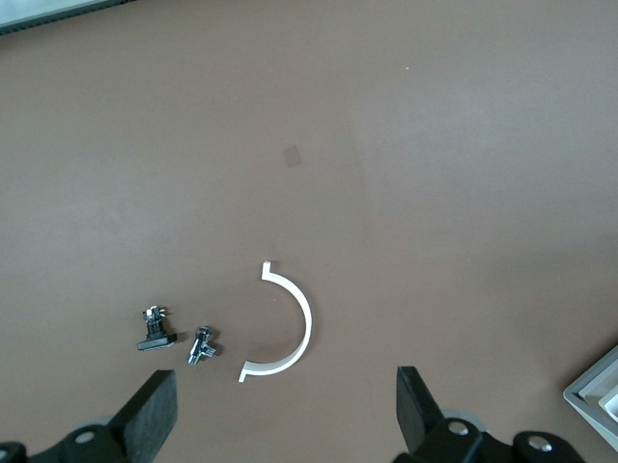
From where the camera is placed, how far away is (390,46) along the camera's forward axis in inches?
21.57

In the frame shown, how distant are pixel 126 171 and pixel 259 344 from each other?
0.345m

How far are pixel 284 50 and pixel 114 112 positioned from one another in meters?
0.278

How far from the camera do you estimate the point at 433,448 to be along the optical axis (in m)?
0.096

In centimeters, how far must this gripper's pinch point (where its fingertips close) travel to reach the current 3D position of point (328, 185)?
43.2

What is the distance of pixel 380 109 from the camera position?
21.96 inches

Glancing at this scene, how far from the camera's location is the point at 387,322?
0.589 metres

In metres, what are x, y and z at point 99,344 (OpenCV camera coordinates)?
(-0.349, 0.180, 0.611)

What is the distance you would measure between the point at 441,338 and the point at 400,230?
0.184 meters

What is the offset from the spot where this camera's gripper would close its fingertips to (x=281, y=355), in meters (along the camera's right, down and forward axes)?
(-0.039, 0.131, 0.437)

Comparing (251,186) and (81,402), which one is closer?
(251,186)

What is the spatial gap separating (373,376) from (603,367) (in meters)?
0.347

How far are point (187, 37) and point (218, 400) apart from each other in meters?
0.574

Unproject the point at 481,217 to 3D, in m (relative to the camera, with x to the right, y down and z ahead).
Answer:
(0.258, -0.028, 0.567)

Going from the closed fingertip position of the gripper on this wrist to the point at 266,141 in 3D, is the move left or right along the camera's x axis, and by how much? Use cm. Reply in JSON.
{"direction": "left", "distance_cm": 6.0}

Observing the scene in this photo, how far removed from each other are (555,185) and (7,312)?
892 mm

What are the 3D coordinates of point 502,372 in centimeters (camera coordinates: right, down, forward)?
(30.2, 21.8, 58.9)

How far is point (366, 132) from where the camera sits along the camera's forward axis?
0.562 meters

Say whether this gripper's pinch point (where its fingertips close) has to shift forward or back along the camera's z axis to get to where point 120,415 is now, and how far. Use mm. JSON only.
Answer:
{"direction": "back", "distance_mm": 47}

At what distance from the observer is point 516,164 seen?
0.558m

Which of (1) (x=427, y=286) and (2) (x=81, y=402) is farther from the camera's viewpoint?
(2) (x=81, y=402)

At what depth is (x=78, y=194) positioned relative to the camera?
58.7 cm

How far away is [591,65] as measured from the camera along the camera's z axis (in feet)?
1.772

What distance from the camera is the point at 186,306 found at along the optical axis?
0.600m
